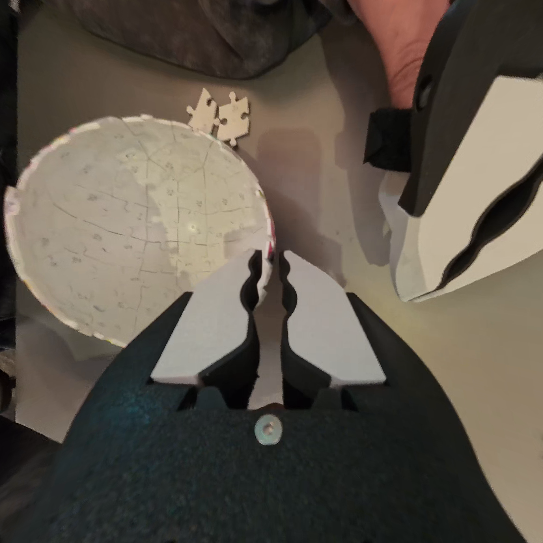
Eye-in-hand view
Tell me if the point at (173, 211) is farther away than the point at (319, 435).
Yes.

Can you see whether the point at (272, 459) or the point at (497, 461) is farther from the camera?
The point at (497, 461).

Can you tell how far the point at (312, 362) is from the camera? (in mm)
67 mm.

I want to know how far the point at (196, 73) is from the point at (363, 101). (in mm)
141 mm.

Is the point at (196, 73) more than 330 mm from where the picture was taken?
No.

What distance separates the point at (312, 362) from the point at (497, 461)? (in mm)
214 mm.

